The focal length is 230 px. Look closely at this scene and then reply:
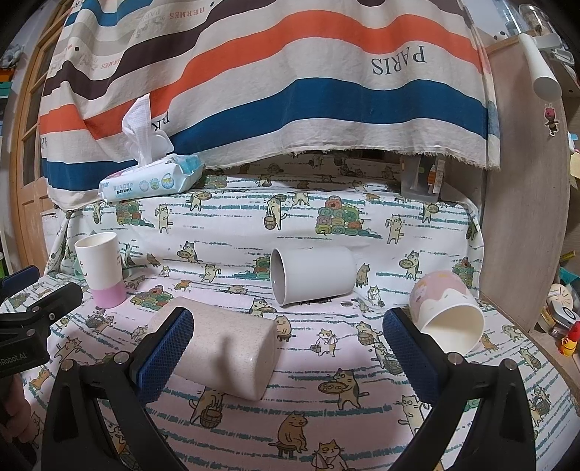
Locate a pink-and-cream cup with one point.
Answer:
[445,312]

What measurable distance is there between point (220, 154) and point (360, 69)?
11.69 inches

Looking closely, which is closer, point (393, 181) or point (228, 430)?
point (228, 430)

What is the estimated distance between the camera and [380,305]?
35.6 cm

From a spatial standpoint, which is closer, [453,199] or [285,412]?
[285,412]

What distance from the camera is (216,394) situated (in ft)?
0.53

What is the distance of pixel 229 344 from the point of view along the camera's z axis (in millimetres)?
150

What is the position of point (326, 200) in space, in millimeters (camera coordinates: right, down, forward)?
(55, -54, 346)

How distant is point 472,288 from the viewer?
0.34m

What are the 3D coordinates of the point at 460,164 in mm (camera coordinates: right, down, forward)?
(376, -160, 387)

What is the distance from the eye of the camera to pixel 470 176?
360 mm

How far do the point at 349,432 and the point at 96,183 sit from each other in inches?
24.02

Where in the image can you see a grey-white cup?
(311, 276)

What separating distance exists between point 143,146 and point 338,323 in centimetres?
44.3

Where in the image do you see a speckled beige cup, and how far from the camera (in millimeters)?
(229,353), 145 millimeters

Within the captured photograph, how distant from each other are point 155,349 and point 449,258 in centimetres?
46.4

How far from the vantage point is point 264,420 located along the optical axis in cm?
13.9

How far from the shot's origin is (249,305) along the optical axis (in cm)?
31.2

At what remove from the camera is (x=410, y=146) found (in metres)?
0.30

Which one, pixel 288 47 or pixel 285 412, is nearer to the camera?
pixel 285 412
